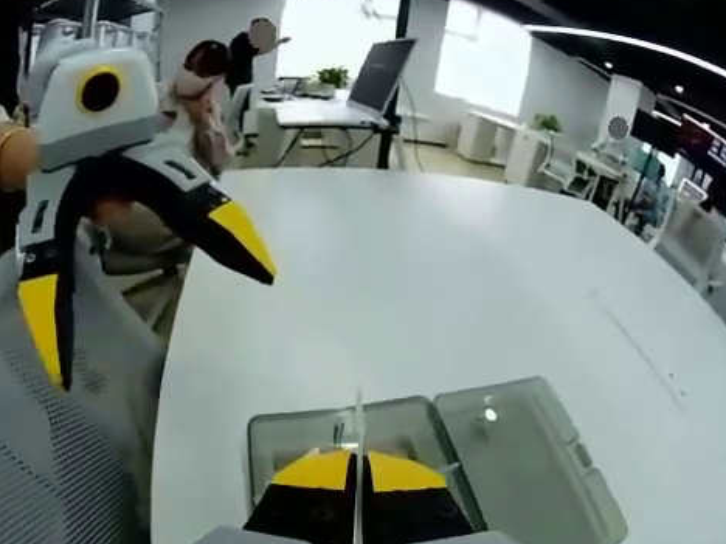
Which lies at a shorter distance from the camera: pixel (509,168) or pixel (304,309)? pixel (304,309)
what is distance of pixel (512,279) to the camera
Report lengths in feet. Number only. 1.4
How far into the scene is pixel (312,84), counting from the camera in feet? Number only. 9.2
Estimate the distance between the camera and pixel (318,25). Report lengths in feet. Number only. 11.5
